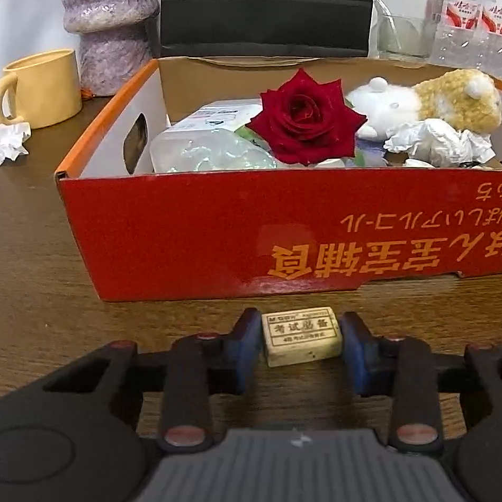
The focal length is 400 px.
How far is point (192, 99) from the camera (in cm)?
34.4
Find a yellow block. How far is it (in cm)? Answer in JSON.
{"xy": [294, 335], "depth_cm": 15.2}
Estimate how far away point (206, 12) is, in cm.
41.3
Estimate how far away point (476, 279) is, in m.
0.206
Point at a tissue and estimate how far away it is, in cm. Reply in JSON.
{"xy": [432, 141], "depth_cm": 28.2}
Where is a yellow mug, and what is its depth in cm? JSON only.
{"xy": [41, 84], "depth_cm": 34.7}
